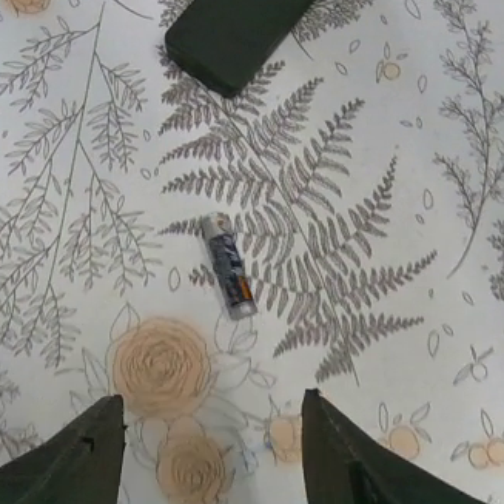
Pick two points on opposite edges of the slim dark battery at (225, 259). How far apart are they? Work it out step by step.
Actual size ≈ 4.3 cm
Opposite edges: (212, 215), (243, 317)
Size in pixels = √((243 - 212)² + (317 - 215)²) = 107 px
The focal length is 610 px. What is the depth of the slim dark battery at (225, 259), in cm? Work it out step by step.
Depth = focal length × actual size / size in pixels = 610 × 4.3 / 107 = 24.5 cm
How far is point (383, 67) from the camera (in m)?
0.256
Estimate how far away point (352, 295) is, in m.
0.241
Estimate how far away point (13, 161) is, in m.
0.250
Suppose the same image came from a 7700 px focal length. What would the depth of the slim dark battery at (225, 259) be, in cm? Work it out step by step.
Depth = focal length × actual size / size in pixels = 7700 × 4.3 / 107 = 309.4 cm
